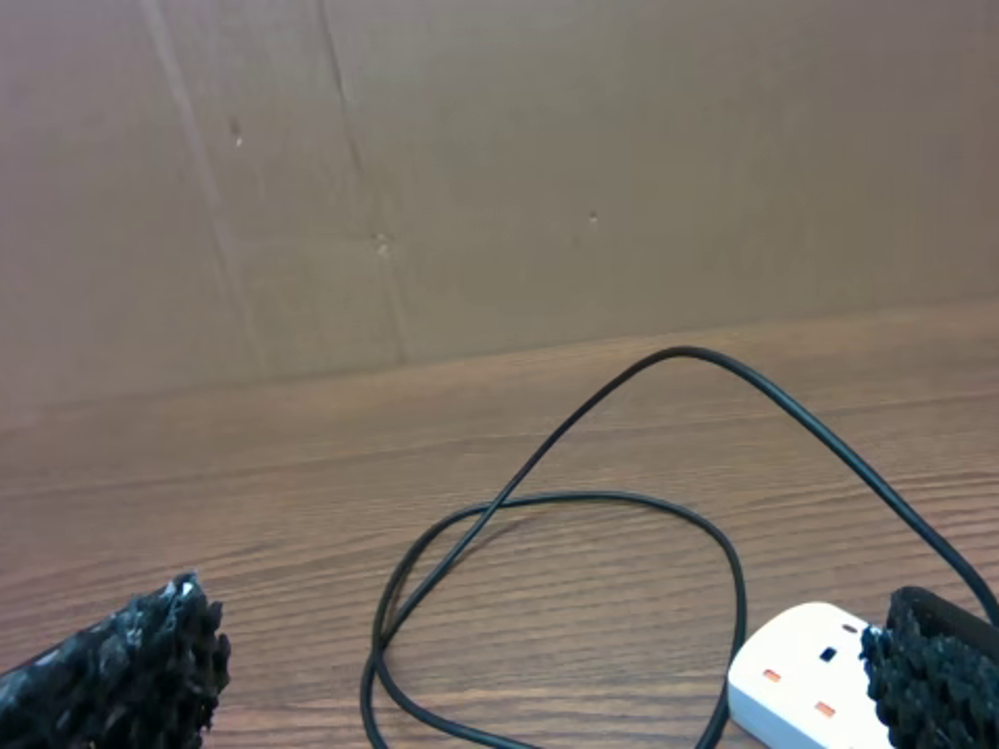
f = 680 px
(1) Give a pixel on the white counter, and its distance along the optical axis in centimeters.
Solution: I can't spot any white counter.
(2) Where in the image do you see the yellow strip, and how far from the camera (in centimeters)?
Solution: I'd need a view that shows the yellow strip, and this one doesn't.
